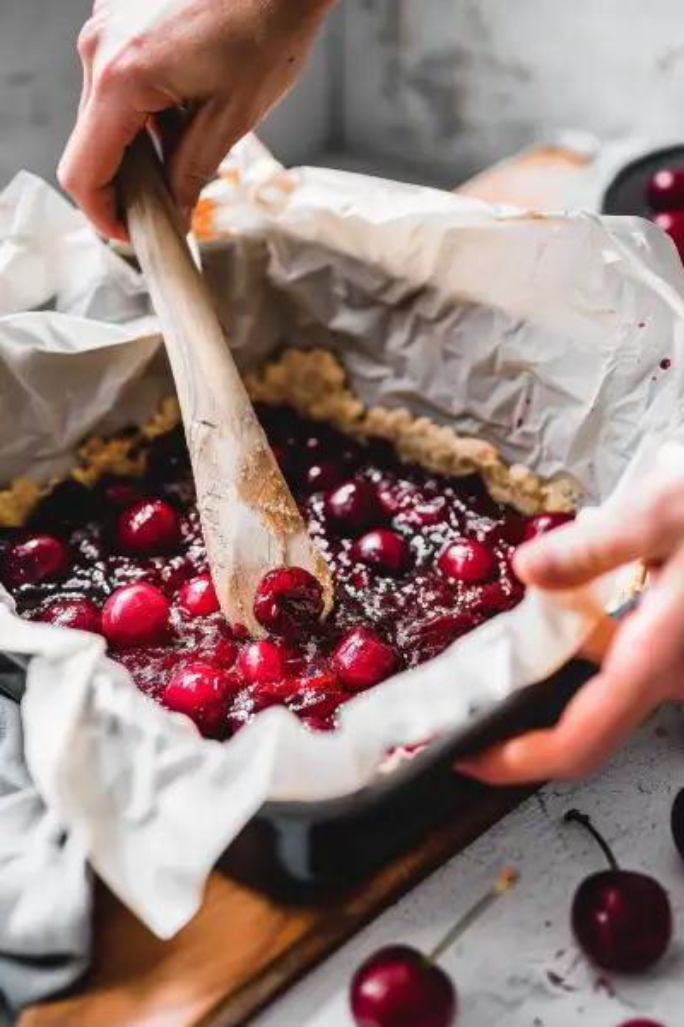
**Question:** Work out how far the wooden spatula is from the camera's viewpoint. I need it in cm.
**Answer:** 68.1

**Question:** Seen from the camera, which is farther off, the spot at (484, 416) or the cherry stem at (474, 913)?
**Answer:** spot at (484, 416)

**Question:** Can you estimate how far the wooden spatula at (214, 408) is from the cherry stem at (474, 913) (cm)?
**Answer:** 21.9

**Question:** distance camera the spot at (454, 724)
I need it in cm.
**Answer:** 53.2

